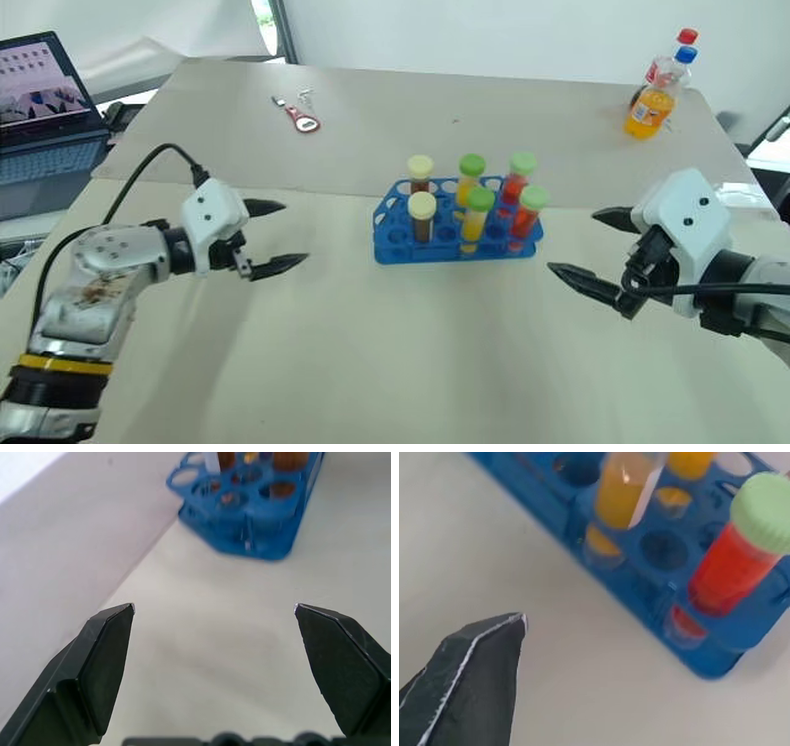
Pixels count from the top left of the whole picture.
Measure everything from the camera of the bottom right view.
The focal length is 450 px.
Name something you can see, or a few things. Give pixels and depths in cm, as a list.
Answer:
- rack (670, 597): 23.0 cm

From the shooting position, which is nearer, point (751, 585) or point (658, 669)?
point (751, 585)

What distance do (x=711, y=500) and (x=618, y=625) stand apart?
9.6 cm

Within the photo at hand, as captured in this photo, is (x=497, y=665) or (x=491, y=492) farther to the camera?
(x=491, y=492)

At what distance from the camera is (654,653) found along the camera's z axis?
0.902 ft

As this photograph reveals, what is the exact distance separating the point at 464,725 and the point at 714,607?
165mm

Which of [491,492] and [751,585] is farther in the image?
[491,492]

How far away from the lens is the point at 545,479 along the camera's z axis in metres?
0.257

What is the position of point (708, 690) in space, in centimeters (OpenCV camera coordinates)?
(6.9, 5.5, 26.6)

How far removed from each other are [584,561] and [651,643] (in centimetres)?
6.6

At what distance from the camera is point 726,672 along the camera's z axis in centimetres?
26.0

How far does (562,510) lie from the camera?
0.269 meters

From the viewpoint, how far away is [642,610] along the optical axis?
0.861ft

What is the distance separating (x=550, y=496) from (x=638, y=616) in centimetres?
9.0

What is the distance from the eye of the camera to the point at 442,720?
64mm

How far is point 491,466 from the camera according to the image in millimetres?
303

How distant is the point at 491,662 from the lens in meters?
0.082

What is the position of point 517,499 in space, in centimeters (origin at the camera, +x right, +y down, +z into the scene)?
(-5.1, -6.7, 30.1)
